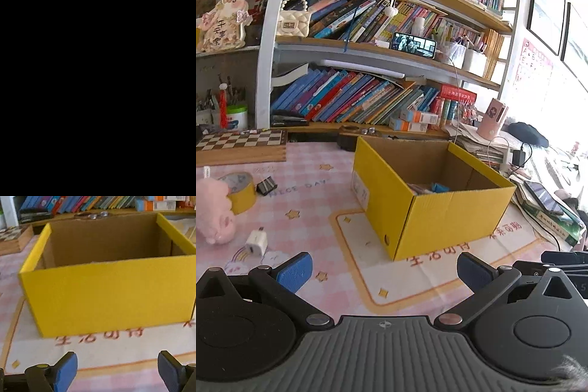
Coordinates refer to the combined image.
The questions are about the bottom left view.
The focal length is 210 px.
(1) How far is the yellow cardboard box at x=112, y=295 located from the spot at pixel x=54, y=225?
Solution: about 9.2 in
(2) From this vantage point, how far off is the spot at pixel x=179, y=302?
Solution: about 11.6 in
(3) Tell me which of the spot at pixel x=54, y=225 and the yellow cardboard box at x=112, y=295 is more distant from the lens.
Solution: the spot at pixel x=54, y=225
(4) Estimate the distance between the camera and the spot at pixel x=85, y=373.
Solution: about 10.5 in
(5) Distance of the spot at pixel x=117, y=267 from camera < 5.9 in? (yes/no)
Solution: no
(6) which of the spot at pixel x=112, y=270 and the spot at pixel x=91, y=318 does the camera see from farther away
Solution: the spot at pixel x=91, y=318
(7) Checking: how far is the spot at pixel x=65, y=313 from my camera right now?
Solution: about 11.6 in
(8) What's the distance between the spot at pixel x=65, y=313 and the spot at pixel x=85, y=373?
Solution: about 3.4 in
